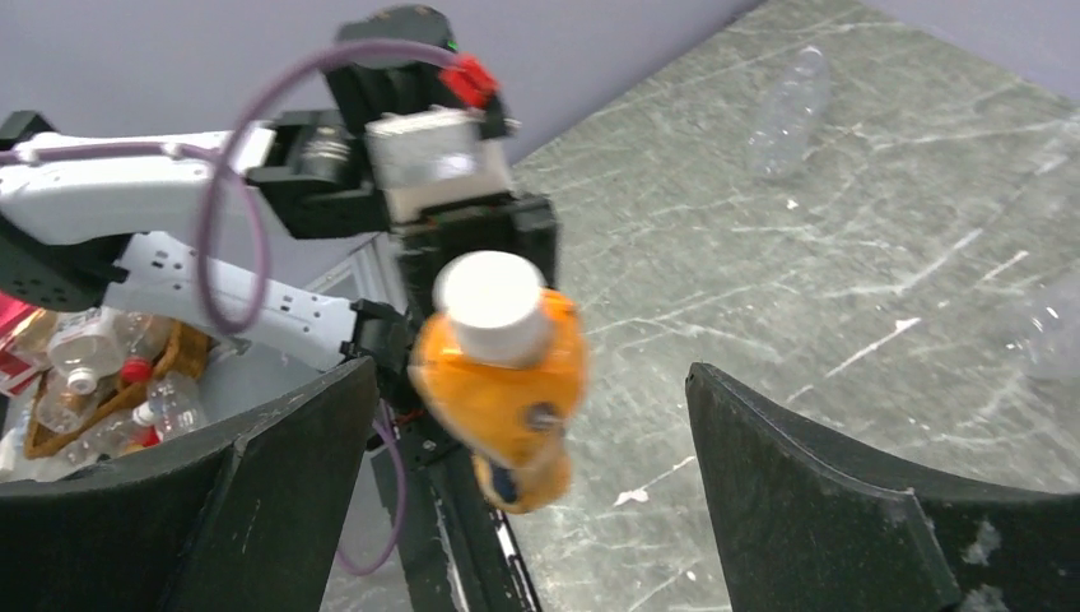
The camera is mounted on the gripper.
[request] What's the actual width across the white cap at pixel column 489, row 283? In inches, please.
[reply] 1.2 in.
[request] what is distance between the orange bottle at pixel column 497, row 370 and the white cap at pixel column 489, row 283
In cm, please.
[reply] 3.0 cm.
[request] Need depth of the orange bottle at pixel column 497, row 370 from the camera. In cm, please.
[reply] 18.1 cm.
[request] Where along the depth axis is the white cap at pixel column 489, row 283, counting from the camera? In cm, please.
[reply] 17.1 cm.
